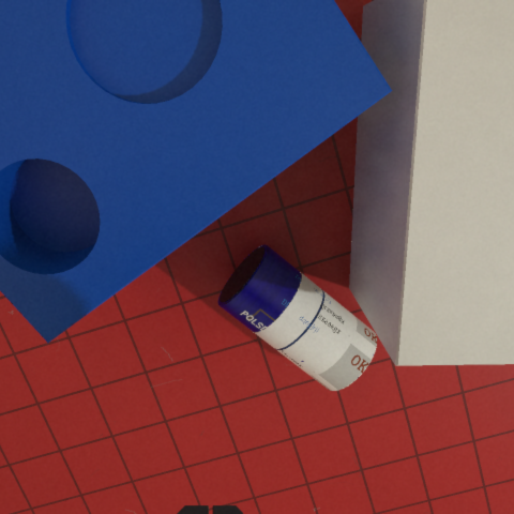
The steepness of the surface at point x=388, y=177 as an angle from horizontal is 90°.
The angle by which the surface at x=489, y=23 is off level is 0°.
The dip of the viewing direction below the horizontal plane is 72°.
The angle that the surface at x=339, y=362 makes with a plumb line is 89°.
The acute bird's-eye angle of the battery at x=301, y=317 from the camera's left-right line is 41°.
